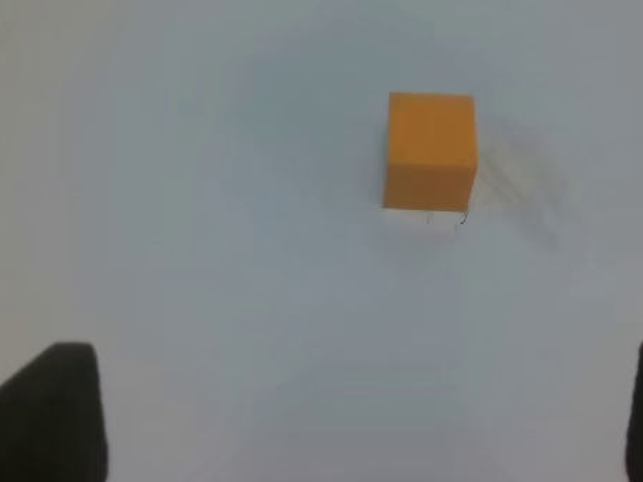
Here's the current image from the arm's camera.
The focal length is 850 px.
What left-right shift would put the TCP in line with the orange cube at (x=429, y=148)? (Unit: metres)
right: 0.032 metres
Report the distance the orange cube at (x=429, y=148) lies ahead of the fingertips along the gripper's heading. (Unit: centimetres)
approximately 24.4 centimetres
